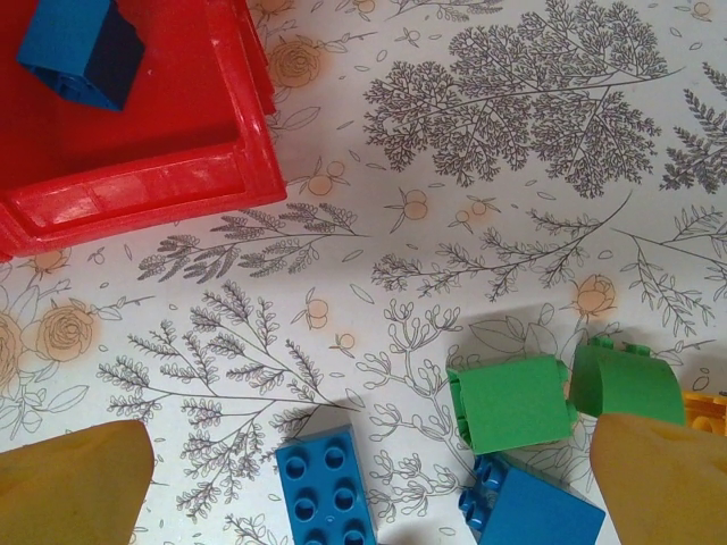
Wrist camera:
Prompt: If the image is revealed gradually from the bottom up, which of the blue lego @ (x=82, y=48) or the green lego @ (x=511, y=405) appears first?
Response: The green lego

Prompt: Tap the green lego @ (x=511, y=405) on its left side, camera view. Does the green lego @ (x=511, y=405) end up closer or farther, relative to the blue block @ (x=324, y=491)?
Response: Farther

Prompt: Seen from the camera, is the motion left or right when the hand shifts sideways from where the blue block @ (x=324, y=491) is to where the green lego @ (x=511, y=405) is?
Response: Right

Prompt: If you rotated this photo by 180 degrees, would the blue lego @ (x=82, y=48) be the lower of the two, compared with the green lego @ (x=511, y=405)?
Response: Yes

